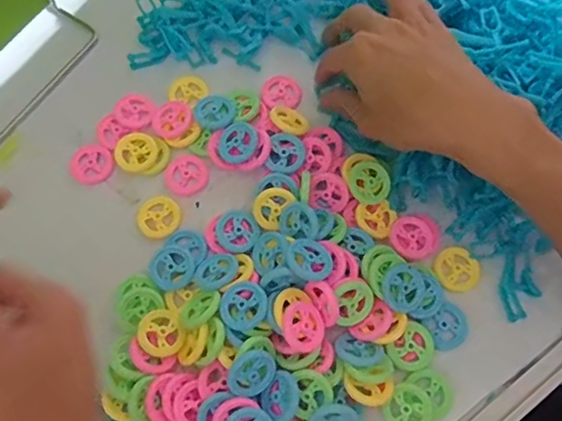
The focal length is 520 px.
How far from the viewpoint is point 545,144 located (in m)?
0.27

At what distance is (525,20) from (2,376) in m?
0.37

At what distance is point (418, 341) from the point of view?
0.33m

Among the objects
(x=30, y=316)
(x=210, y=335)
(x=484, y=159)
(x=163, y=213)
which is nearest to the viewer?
(x=30, y=316)

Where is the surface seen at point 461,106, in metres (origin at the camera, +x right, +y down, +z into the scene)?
(0.096, -0.056, 0.277)

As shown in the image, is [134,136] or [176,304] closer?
[176,304]

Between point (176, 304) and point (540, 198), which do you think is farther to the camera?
point (176, 304)

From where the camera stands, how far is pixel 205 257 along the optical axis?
1.130 feet

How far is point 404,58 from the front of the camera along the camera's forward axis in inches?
11.61

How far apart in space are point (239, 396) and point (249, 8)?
0.28 metres

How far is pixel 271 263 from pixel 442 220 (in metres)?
0.12

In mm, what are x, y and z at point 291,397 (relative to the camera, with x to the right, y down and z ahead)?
(6, 108, 300)

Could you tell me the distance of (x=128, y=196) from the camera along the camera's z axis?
14.42 inches

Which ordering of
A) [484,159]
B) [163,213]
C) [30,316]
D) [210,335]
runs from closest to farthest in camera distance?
1. [30,316]
2. [484,159]
3. [210,335]
4. [163,213]

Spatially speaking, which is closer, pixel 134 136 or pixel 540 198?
pixel 540 198

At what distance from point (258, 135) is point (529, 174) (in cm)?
17.3

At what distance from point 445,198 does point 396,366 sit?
11.9 cm

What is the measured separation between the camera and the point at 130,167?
0.36m

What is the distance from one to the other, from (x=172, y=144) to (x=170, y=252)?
82 mm

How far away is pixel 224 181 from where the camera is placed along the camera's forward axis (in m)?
0.37

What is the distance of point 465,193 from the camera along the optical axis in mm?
350

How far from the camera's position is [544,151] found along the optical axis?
26.9cm

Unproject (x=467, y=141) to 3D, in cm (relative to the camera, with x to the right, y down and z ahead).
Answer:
(10.0, -3.7, 27.8)
